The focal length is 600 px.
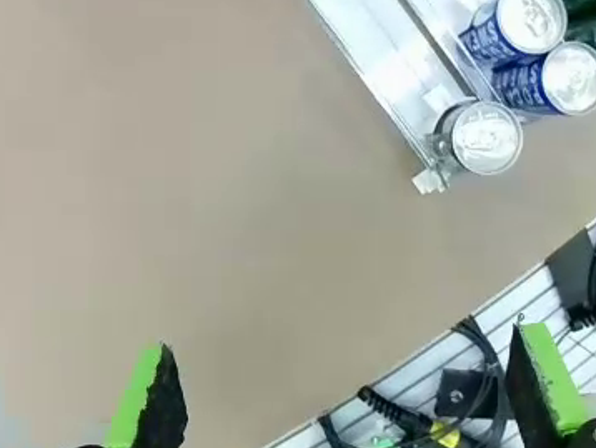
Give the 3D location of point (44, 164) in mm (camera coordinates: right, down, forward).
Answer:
(-245, -55, 546)

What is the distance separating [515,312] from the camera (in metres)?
0.71

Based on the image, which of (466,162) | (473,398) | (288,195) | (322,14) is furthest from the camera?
(473,398)

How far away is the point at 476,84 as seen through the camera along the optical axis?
51.3cm

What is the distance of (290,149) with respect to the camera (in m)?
0.54

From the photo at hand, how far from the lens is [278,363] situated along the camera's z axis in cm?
57.2

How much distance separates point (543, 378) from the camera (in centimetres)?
11.4

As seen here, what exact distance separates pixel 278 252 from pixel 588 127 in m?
0.32

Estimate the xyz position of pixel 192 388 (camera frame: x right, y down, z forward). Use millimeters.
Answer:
(-104, 164, 579)

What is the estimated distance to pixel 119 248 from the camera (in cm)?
55.7

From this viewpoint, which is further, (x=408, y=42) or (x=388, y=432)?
(x=388, y=432)

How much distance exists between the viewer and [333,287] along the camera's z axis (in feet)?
1.83

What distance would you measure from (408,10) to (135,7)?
250 mm

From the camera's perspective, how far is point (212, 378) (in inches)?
22.71

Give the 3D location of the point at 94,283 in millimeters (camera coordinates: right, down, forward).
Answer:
(-198, 60, 564)

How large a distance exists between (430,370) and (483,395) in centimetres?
7.4

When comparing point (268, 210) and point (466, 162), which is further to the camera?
point (268, 210)

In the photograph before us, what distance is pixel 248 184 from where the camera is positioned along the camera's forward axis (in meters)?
0.54

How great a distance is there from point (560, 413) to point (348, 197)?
0.45m

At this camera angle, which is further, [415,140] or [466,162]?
[415,140]

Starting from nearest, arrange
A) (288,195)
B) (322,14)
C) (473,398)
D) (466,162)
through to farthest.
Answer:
(466,162) → (322,14) → (288,195) → (473,398)

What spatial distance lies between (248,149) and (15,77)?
9.55 inches

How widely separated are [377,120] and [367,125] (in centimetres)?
1.0
